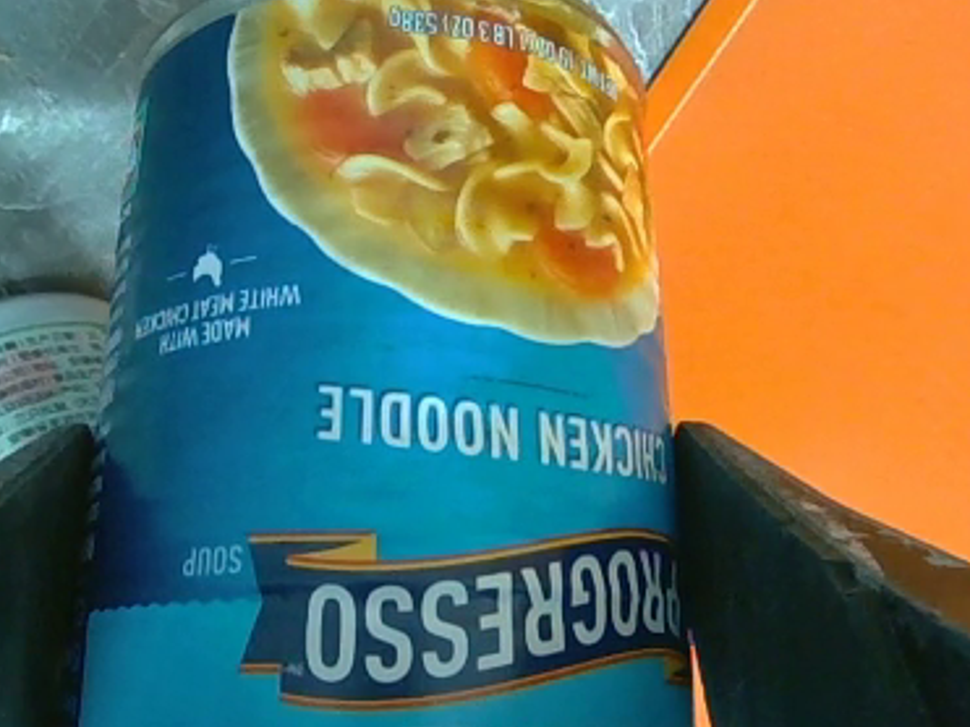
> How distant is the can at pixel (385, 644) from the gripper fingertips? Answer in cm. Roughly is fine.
6
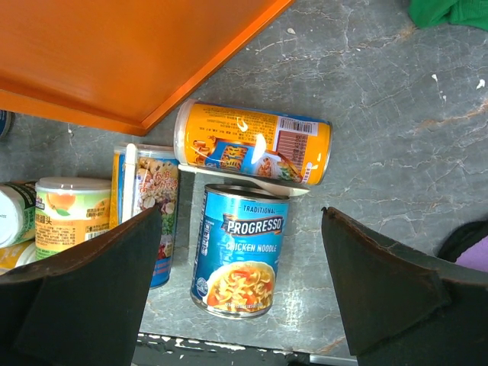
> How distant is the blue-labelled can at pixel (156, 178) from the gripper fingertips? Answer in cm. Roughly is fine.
16
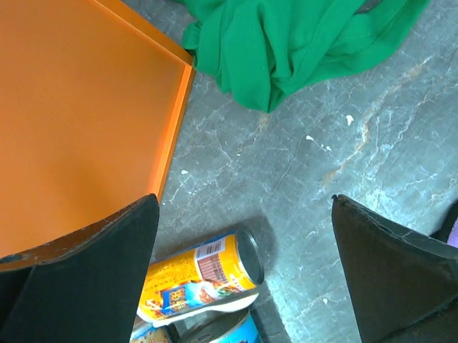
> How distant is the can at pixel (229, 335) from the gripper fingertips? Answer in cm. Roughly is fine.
21
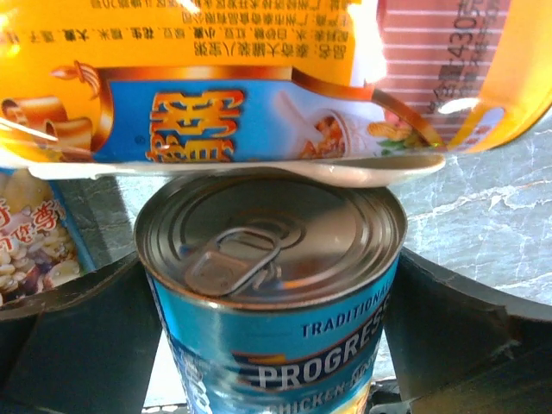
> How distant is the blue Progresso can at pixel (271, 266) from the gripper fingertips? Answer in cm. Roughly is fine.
6
